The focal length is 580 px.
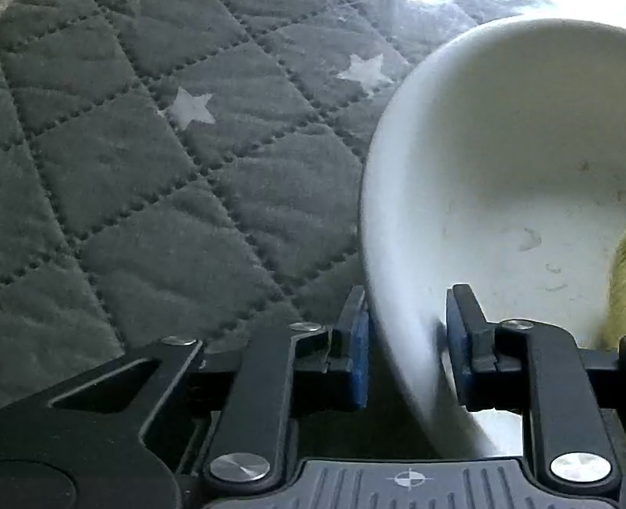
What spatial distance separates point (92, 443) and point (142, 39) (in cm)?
20.5

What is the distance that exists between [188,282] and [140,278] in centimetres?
1.6

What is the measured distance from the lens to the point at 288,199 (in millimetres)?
203

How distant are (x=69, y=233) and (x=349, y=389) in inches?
4.99

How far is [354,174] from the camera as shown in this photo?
0.693 feet

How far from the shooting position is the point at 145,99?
0.22 meters

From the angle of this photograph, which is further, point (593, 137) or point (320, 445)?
point (593, 137)

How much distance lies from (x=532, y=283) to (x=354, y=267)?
6.0 cm

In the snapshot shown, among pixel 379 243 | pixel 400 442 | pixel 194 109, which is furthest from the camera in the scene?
pixel 194 109

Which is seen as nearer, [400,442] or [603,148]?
[400,442]

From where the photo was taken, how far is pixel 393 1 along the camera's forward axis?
26.4 centimetres

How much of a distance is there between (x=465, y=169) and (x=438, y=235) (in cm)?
2.9

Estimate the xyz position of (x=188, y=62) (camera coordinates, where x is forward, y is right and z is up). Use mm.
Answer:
(230, -54, 78)

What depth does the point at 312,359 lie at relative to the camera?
0.344ft

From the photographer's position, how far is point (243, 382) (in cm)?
8.7

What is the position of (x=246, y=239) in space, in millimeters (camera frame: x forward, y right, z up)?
(194, -22, 5)

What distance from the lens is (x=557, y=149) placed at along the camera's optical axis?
0.675 feet

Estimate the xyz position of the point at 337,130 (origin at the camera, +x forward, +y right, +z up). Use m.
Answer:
(0.221, 0.009, 0.048)

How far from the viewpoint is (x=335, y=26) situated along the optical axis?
0.25m

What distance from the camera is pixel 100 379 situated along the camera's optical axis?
88 millimetres

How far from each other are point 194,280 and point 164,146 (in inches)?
2.18

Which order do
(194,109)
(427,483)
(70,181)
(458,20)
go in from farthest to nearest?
(458,20) → (194,109) → (70,181) → (427,483)

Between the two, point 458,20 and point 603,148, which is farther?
point 458,20
